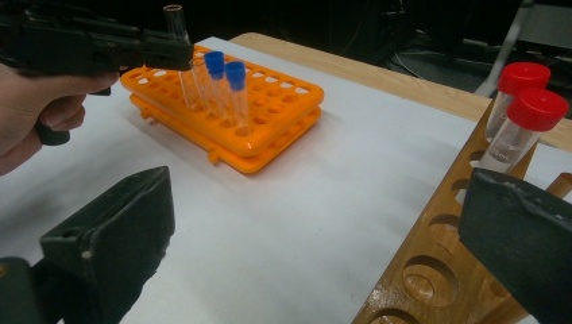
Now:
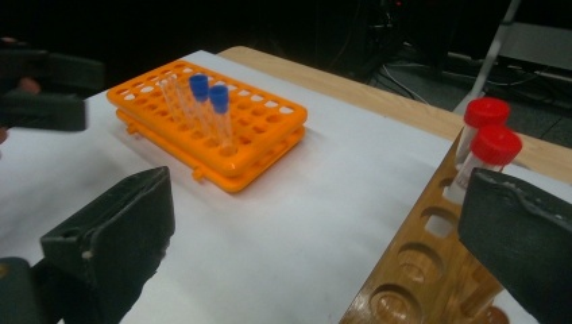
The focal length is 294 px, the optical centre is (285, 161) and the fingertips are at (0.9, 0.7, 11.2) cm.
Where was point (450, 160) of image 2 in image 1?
[480, 133]
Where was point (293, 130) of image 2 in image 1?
[309, 111]
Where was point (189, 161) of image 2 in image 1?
[204, 143]
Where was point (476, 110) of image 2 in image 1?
[513, 74]
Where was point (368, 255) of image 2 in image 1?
[391, 236]
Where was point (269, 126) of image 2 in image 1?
[284, 106]
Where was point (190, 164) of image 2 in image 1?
[205, 146]
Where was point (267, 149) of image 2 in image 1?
[284, 129]
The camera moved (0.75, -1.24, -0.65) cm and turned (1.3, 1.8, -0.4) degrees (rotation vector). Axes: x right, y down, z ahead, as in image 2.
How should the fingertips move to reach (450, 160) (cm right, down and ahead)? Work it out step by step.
In image 1: (480, 133)
Lens distortion: small
With the camera's turn undone = (480, 133) rotated by (-1.3, -1.8, 0.4) degrees = (467, 142)
Parallax in y = 142 - 160 = -18 px
Pixels from centre = 142 - 161 = -19 px
Depth = (focal length × move down - pixels from centre × move ahead) / parallax = (294 × (-1.24) - (-19) × (-0.65)) / (-18) = (-364.56 - 12.35) / (-18) = -376.91 / (-18) = 20.9 cm
Right of the camera = (x - centre x) × depth / focal length = (450 - 285) × 20.9 / 294 = 11.7 cm
Down from the camera = (y - centre y) × depth / focal length = (160 - 161) × 20.9 / 294 = -0.1 cm
Offset = (right, down, depth) - fingertips = (11.7, -0.1, 20.9) - (0.9, 0.7, 11.2) = (10.8, -0.8, 9.7) cm
Would closing now pinch that exact spot? no
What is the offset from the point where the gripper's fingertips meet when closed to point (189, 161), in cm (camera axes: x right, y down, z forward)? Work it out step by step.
In image 1: (204, 143)
Lens distortion: small
With the camera's turn undone = (204, 143) rotated by (-1.3, -1.8, 0.4) degrees = (194, 149)
Parallax in y = 149 - 161 = -12 px
Pixels from centre = 149 - 161 = -12 px
Depth = (focal length × move down - pixels from centre × move ahead) / parallax = (294 × (-1.24) - (-12) × (-0.65)) / (-12) = (-364.56 - 7.8) / (-12) = -372.36 / (-12) = 31.0 cm
Right of the camera = (x - centre x) × depth / focal length = (189 - 285) × 31.0 / 294 = -10.1 cm
Down from the camera = (y - centre y) × depth / focal length = (161 - 161) × 31.0 / 294 = 0.0 cm
Offset = (right, down, depth) - fingertips = (-10.1, 0.0, 31.0) - (0.9, 0.7, 11.2) = (-11.0, -0.7, 19.8) cm
Would closing now pinch that exact spot? no
